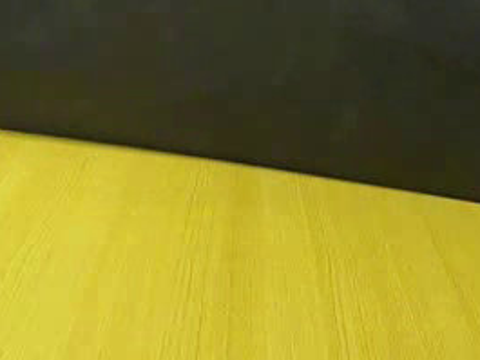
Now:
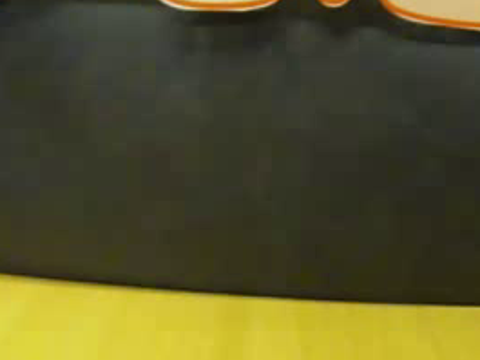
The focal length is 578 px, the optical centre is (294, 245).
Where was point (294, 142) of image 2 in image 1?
[325, 29]
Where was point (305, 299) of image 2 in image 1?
[309, 179]
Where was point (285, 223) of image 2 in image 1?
[303, 105]
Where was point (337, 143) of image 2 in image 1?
[365, 36]
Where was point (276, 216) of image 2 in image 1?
[296, 97]
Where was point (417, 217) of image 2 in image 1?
[426, 114]
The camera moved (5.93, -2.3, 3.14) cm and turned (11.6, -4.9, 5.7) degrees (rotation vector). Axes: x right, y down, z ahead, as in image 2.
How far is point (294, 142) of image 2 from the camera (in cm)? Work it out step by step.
In image 1: (325, 29)
Lens distortion: too large to triangulate
Estimated depth ≈ 54.0 cm
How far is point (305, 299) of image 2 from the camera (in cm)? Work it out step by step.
In image 1: (309, 179)
Lens distortion: too large to triangulate
Estimated depth ≈ 62.6 cm
